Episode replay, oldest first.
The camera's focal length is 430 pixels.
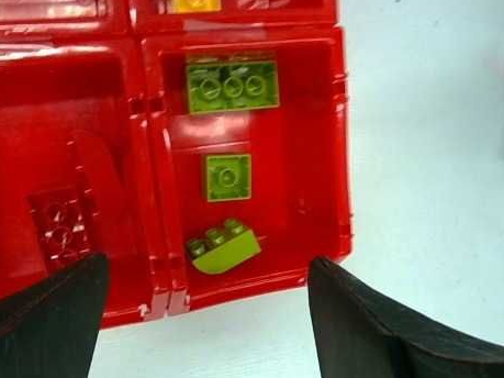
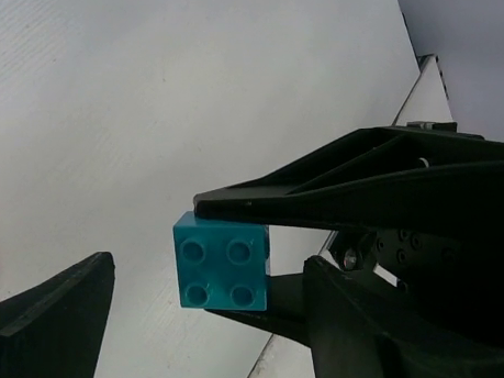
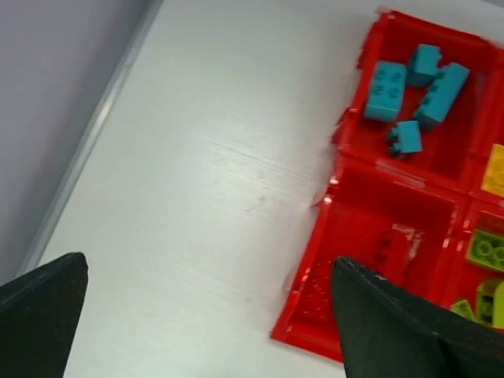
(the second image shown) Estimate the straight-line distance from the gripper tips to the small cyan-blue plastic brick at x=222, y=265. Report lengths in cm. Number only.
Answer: 0.8
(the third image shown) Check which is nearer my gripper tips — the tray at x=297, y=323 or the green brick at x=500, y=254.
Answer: tray
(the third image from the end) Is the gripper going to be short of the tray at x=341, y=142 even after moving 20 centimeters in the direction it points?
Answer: No.
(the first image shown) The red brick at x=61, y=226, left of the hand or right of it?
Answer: left
